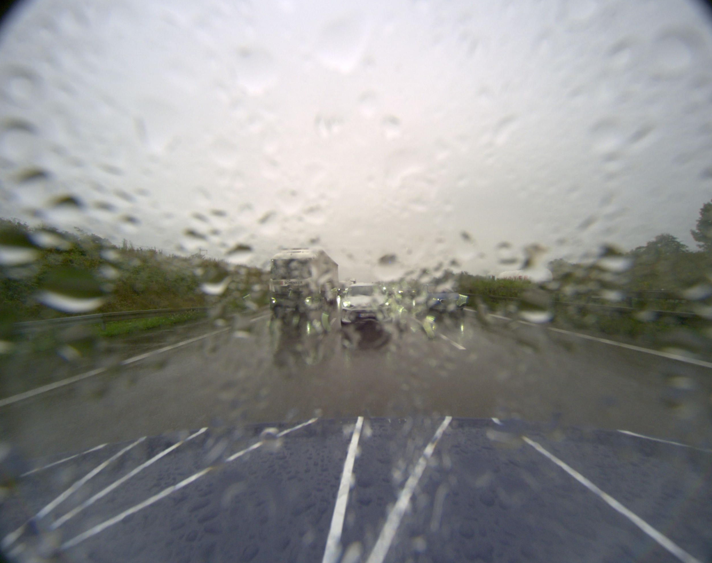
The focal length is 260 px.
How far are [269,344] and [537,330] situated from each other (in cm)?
853

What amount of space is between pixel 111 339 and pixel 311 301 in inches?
317

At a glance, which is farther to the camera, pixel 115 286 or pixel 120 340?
pixel 115 286

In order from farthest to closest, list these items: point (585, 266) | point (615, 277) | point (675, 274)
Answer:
point (585, 266) → point (615, 277) → point (675, 274)

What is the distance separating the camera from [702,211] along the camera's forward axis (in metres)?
39.1

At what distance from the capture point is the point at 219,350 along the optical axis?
23.3 feet

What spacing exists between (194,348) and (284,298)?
22.9 ft

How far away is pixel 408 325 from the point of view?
33.2ft

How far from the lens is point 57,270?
1361 cm

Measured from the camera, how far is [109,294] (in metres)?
14.3

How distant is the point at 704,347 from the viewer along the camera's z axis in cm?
501

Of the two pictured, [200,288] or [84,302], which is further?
[200,288]

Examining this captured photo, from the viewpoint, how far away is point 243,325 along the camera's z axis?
37.0 ft

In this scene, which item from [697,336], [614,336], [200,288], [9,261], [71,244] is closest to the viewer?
[697,336]

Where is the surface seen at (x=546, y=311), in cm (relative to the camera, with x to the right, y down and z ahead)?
(738, 116, 991)

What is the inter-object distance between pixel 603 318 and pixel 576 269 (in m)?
48.7

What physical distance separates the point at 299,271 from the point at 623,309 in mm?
14665

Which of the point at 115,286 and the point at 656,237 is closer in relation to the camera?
the point at 115,286

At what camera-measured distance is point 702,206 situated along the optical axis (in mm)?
38881

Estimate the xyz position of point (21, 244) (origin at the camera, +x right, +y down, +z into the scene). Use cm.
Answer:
(-1637, -178, 1317)

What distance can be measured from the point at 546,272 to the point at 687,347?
26840mm

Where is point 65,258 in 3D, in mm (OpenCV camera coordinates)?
(-15538, -1228, 14355)

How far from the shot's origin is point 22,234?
46.3 ft
